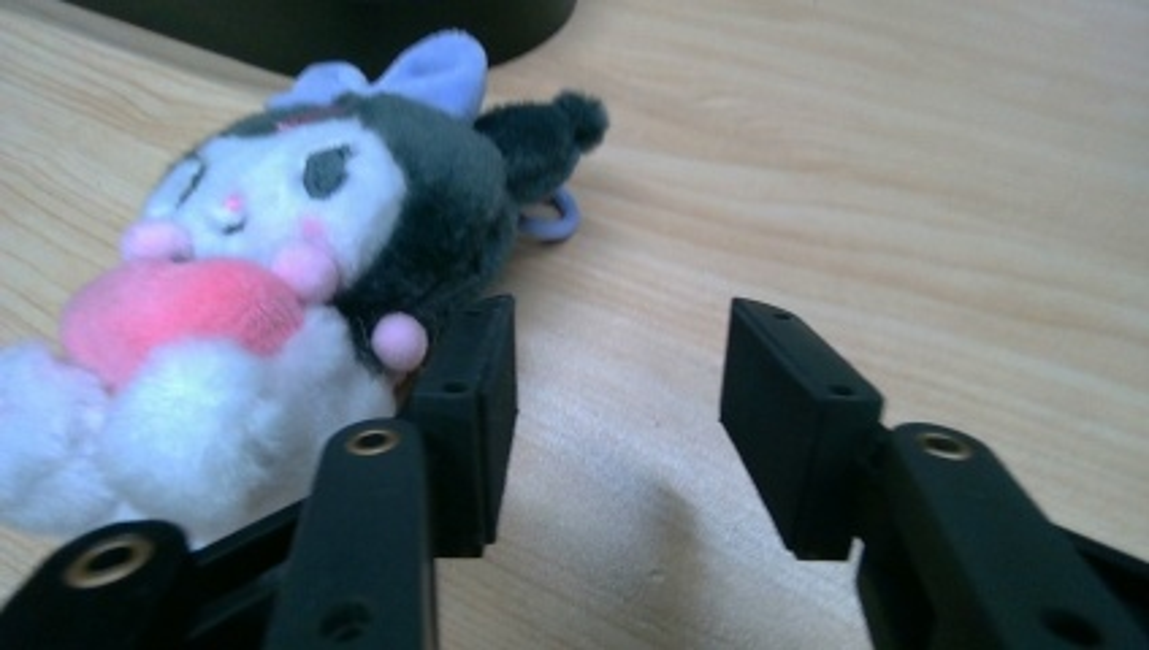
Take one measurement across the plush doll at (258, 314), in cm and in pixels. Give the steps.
Actual size ≈ 10.9 cm
Edges: (43, 533), (484, 85)
Apparent size = sqrt((484 - 43)^2 + (533 - 85)^2) = 629 px
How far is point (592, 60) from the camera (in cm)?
21.7
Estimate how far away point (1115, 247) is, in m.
0.172
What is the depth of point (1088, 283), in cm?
16.3
